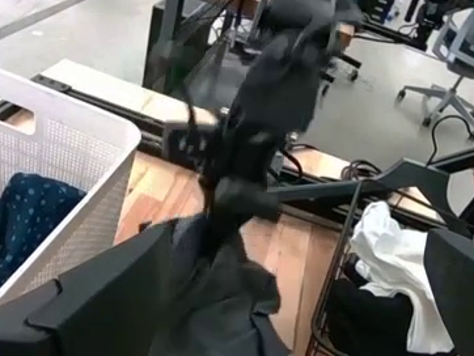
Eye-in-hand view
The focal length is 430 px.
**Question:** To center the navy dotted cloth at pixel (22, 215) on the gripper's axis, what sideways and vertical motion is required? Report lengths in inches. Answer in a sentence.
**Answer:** Aligning the claw with the navy dotted cloth at pixel (22, 215) in the gripper's frame takes 7.9 inches to the left and 3.4 inches down.

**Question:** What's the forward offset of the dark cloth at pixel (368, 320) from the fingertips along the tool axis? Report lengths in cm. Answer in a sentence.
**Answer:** Only counting the approach direction, the dark cloth at pixel (368, 320) is forward of the fingertip plane by 29.0 centimetres.

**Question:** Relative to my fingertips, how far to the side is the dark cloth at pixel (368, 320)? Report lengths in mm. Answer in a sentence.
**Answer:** The side-to-side move that centers the gripper on the dark cloth at pixel (368, 320) is 109 millimetres to the right.

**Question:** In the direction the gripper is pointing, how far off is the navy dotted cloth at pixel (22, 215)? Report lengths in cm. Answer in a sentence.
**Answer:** To be level with the navy dotted cloth at pixel (22, 215), the gripper must still advance 21.0 centimetres.

